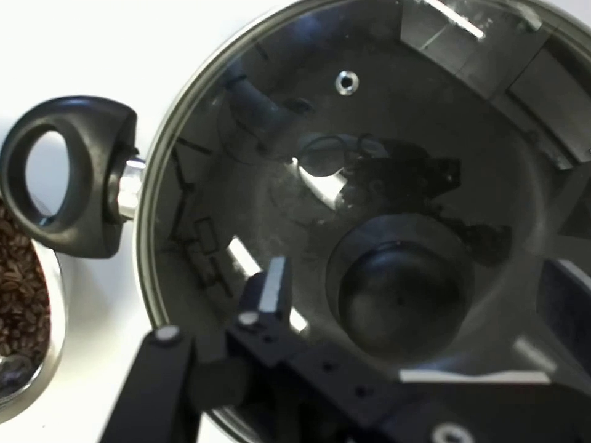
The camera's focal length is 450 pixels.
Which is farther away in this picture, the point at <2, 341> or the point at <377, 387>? point at <2, 341>
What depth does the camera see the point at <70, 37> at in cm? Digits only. 33
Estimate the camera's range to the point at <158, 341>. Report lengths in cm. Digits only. 11
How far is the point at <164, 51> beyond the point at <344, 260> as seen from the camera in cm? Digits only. 15
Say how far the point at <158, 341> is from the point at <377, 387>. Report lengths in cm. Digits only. 5
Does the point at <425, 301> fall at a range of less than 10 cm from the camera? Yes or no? No.
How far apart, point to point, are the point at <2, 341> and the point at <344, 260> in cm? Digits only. 30
